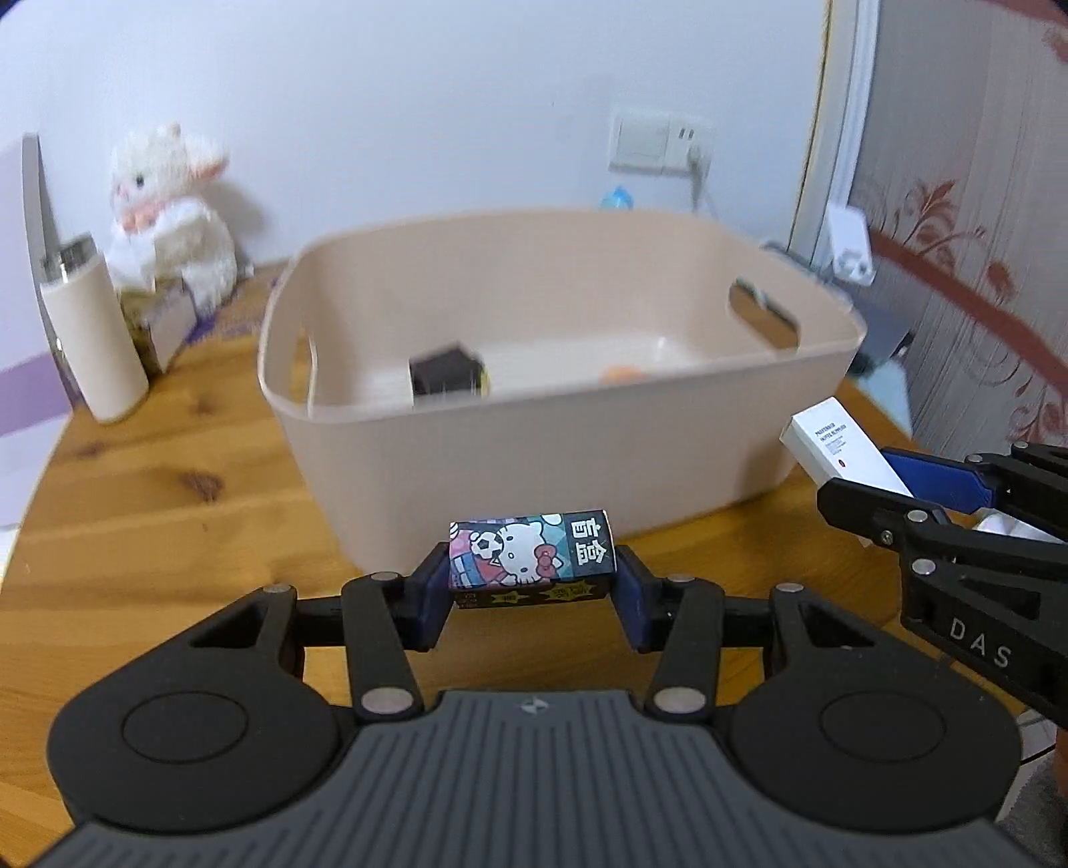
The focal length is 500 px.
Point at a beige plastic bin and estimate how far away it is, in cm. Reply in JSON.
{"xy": [508, 461], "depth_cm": 18.8}
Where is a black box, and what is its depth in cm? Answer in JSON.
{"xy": [445, 376], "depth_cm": 32.1}
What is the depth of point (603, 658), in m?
0.217
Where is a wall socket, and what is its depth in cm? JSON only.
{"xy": [657, 143], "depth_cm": 63.1}
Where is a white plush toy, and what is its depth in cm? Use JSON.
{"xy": [170, 214], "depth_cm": 37.9}
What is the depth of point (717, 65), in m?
0.565
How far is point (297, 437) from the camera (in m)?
0.166
